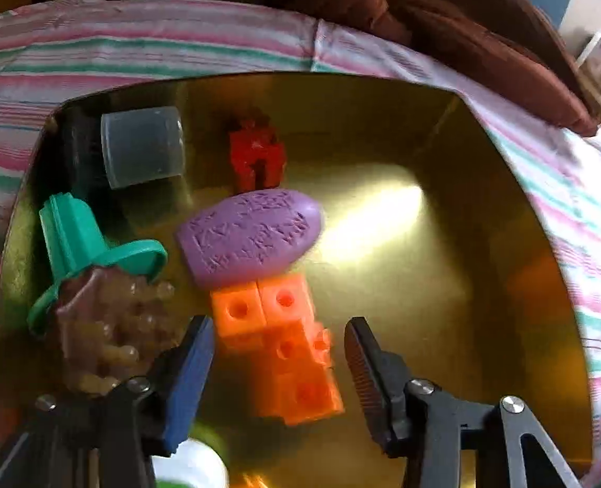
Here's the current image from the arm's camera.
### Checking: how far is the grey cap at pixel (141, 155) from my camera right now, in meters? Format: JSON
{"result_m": 0.149}

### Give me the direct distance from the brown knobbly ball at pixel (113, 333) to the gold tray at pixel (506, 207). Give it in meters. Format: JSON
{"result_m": 0.224}

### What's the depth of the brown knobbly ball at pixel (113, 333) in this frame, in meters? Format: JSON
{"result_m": 0.090}

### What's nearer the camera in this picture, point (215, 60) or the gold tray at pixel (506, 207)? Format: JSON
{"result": "gold tray at pixel (506, 207)"}

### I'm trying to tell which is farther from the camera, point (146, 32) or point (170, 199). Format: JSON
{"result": "point (146, 32)"}

